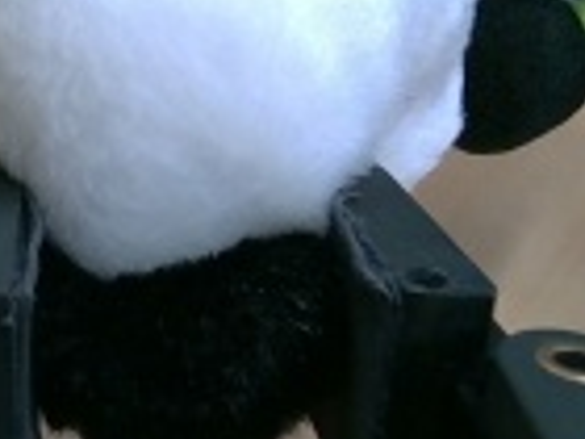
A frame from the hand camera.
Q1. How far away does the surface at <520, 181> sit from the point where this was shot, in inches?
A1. approximately 13.6 inches

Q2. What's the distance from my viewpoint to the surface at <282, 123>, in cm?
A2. approximately 8.9 centimeters

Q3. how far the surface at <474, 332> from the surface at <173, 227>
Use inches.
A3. approximately 1.2 inches

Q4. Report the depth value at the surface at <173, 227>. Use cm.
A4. approximately 9.1 centimeters

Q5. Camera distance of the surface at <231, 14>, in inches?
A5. approximately 3.9 inches

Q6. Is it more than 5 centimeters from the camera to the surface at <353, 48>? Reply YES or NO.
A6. YES

